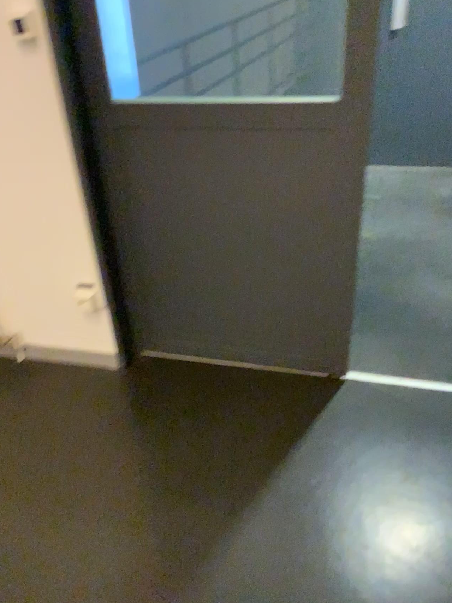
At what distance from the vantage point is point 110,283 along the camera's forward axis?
214cm

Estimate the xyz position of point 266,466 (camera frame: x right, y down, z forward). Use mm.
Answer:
(135, 542, 1855)

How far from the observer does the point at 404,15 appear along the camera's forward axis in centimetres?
351

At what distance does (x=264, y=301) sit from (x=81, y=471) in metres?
0.88

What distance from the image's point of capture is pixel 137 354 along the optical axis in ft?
7.74

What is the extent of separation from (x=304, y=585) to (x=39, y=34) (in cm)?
174

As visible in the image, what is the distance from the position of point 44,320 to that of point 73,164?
2.49 feet

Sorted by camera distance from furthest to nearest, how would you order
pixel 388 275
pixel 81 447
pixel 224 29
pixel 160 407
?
pixel 388 275
pixel 160 407
pixel 81 447
pixel 224 29

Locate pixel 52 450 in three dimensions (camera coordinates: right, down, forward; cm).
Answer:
(-61, 52, 195)

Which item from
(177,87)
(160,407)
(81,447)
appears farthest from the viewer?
(160,407)

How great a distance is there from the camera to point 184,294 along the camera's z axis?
220 cm

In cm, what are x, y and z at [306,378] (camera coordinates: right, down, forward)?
(31, 30, 220)

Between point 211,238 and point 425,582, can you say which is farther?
point 211,238

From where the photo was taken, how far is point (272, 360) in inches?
88.6

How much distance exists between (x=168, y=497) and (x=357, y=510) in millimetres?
576

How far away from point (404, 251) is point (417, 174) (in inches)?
47.2

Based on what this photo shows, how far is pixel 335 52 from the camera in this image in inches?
62.6

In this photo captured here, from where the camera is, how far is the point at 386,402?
2.06 meters

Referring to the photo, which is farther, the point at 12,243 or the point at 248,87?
the point at 12,243

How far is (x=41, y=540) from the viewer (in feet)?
5.47

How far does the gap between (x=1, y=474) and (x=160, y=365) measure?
0.72m

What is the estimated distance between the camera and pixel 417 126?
12.7 ft

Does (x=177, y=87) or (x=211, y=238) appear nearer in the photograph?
(x=177, y=87)
